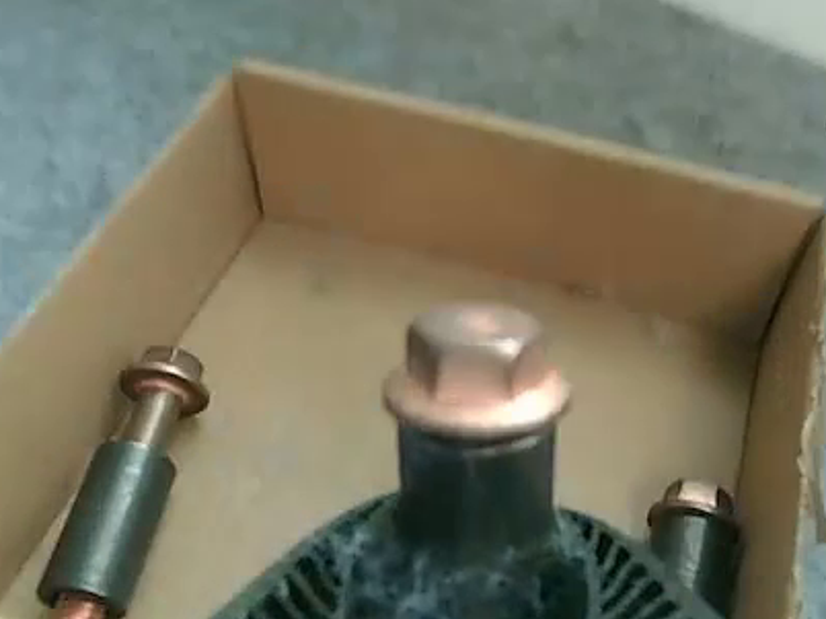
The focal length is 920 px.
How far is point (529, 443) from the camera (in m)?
0.096
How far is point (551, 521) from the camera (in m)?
0.104
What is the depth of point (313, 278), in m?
0.260
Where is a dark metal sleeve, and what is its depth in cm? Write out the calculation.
Location: (99, 552)
Endpoints: (84, 594), (139, 445)
Size in pixels = √((139 - 84)² + (594 - 445)²) = 159 px
True size ≈ 3.3 cm
Distance from the camera = focal length · true size / size in pixels = 920 · 3.3 / 159 = 19.1 cm
